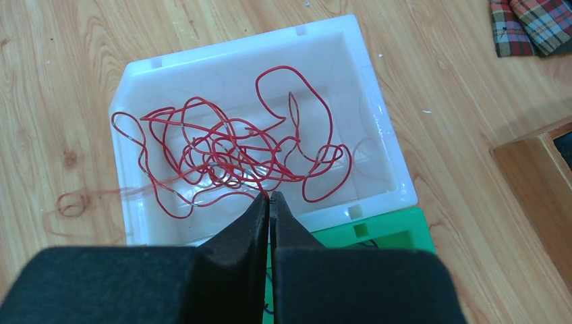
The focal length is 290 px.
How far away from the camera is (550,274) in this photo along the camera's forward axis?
221mm

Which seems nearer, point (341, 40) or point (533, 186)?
point (341, 40)

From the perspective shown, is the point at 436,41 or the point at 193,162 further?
the point at 436,41

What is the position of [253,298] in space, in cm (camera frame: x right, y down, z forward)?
(-0.6, 2.9, 6.0)

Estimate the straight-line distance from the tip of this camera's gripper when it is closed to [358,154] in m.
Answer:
0.074

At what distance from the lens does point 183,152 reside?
233mm

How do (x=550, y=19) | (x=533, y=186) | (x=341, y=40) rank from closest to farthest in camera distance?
(x=341, y=40) → (x=533, y=186) → (x=550, y=19)

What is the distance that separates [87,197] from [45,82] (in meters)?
0.112

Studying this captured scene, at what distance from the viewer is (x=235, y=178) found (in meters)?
0.232

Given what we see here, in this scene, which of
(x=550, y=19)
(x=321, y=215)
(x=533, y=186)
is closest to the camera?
(x=321, y=215)

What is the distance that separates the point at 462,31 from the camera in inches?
10.35

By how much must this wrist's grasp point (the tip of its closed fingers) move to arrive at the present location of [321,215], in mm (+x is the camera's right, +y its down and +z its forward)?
(26, 10, 4)

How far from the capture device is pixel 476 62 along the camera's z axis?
0.257 meters

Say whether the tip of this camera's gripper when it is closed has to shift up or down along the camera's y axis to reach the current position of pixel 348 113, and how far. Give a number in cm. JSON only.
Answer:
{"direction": "up", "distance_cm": 5.2}

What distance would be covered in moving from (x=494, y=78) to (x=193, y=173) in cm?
27.3

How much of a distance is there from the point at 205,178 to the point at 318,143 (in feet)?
0.312

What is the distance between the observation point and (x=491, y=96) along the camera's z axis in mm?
250

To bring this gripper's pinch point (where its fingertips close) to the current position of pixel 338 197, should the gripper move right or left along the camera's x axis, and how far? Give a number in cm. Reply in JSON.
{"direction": "right", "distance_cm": 4.9}

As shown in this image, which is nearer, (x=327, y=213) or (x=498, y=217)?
(x=327, y=213)

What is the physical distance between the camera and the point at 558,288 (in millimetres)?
219

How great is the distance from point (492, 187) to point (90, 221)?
32.6cm

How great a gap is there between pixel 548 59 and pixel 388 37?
0.143 m

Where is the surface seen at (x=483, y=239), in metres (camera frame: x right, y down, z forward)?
(0.158, 0.062, 0.227)

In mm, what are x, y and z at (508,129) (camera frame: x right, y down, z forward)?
(192, -26, 244)

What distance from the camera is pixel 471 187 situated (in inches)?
9.24

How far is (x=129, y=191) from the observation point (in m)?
0.194

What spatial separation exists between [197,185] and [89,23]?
18.6 centimetres
